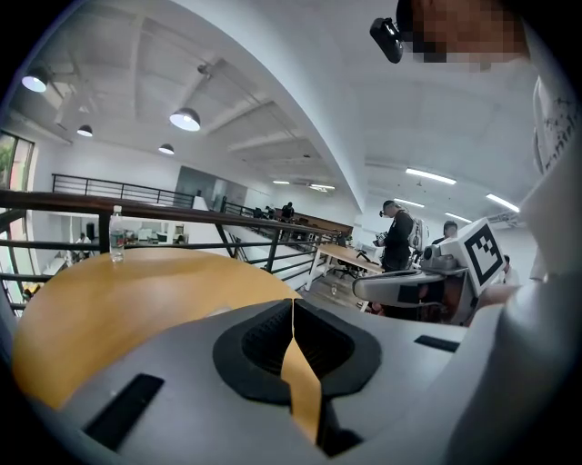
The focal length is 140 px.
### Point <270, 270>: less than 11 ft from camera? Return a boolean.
true

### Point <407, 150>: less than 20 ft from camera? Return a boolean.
true

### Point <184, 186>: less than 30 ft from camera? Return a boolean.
true

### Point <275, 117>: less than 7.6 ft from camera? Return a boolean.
false

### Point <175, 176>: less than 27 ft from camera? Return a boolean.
true

